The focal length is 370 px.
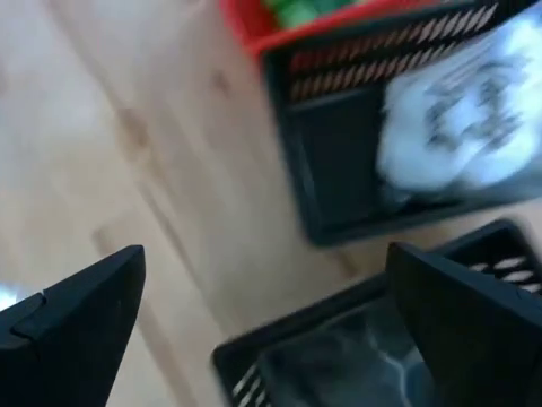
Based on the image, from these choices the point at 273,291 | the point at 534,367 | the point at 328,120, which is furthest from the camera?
the point at 328,120

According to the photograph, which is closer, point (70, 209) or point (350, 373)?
point (350, 373)

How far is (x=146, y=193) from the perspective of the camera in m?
0.235

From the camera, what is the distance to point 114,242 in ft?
0.750

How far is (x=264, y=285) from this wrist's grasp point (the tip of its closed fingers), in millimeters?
118

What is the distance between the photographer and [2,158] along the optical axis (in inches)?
9.49

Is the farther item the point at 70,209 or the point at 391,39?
the point at 70,209

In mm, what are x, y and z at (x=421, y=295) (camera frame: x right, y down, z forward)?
(37, 23, 94)

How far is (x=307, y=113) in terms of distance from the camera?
0.244m

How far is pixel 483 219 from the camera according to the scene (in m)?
0.232

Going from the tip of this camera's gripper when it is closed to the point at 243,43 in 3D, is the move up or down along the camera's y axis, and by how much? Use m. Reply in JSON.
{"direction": "up", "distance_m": 0.102}

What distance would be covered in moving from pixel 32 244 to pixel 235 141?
0.490ft

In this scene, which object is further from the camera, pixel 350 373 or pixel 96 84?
pixel 96 84

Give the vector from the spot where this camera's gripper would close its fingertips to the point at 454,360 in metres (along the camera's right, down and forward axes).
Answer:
(0.039, 0.016, -0.026)

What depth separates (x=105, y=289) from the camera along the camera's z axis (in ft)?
0.255

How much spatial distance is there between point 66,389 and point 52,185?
21.0 cm

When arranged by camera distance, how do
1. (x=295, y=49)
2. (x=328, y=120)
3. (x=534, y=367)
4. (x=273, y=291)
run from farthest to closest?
(x=328, y=120)
(x=273, y=291)
(x=295, y=49)
(x=534, y=367)

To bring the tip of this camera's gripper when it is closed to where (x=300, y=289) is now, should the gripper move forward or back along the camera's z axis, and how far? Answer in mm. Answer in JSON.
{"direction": "forward", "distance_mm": 113}

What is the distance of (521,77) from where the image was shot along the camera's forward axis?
0.577 feet

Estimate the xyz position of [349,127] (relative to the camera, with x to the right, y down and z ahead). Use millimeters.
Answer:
(50, -49, 242)

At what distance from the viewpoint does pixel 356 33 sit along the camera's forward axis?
0.663 feet

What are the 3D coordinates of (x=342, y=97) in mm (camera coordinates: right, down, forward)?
(46, -69, 246)

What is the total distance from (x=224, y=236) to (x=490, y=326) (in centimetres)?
17.1

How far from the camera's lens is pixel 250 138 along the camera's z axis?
244mm

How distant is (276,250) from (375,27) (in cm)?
13.6

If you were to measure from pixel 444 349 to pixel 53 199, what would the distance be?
9.41 inches

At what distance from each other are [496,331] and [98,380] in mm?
80
